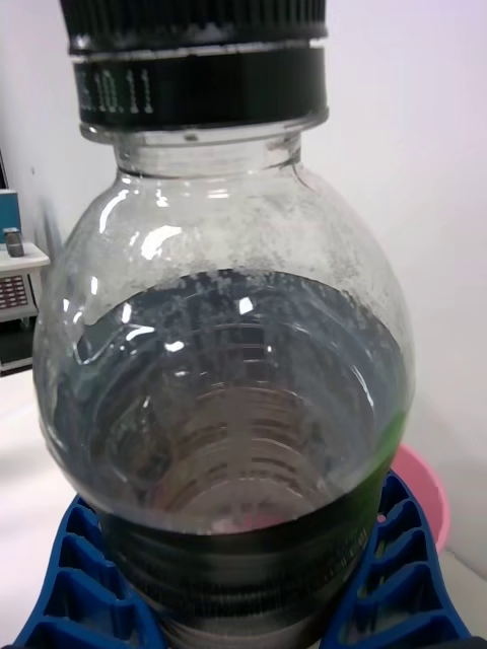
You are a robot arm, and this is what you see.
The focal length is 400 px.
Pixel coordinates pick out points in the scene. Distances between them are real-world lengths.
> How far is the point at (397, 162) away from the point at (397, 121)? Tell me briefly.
roughly 1.6 inches
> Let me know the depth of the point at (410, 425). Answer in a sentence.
The depth is 19.1 inches.
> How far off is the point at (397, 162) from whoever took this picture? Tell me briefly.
16.3 inches or so.
